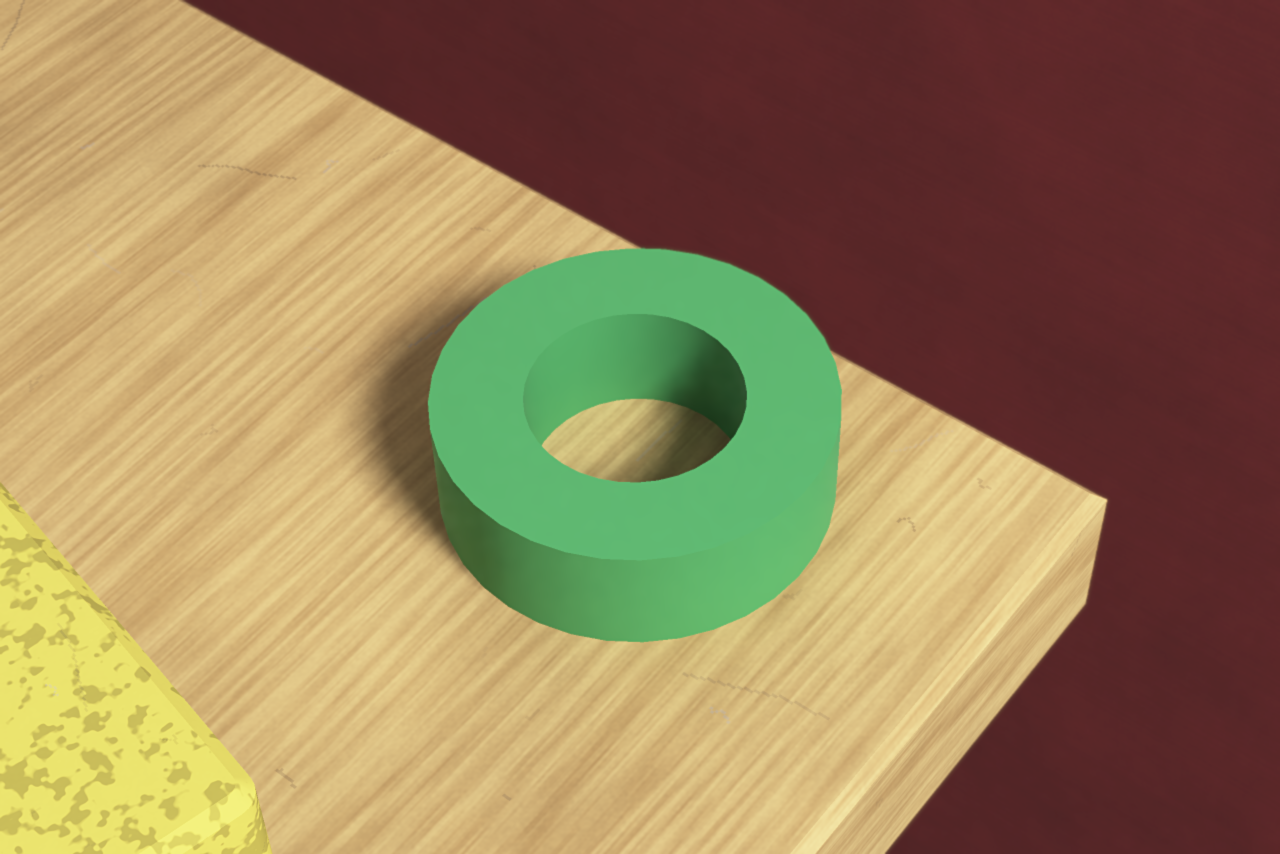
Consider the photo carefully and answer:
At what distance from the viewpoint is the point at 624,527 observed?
0.326m

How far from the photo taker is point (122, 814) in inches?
10.79

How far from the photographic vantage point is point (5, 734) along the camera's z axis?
0.923ft

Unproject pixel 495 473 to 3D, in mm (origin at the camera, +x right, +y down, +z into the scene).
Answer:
(-20, 6, 332)

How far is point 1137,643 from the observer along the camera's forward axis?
861 millimetres

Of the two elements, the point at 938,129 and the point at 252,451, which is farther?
the point at 938,129

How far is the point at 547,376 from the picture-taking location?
35.2cm

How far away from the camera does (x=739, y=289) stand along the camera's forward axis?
0.354 metres

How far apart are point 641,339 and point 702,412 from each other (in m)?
0.016

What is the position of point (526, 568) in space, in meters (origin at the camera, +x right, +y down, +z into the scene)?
(-0.016, 0.020, 0.330)

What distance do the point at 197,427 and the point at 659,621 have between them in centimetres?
8.1

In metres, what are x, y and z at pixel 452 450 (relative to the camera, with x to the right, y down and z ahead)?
(-0.026, 0.003, 0.335)

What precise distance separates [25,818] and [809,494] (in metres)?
0.116

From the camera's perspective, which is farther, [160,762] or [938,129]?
[938,129]

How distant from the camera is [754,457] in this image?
333 mm

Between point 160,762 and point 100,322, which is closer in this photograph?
point 160,762

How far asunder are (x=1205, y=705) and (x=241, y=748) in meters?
0.594

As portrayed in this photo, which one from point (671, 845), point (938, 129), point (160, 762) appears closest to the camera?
point (160, 762)

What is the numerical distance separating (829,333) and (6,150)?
48.9cm

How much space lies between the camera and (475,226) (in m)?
0.391

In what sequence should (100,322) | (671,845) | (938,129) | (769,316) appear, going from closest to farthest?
1. (671,845)
2. (769,316)
3. (100,322)
4. (938,129)

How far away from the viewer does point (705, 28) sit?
2.618ft

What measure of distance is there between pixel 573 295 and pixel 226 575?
65 mm
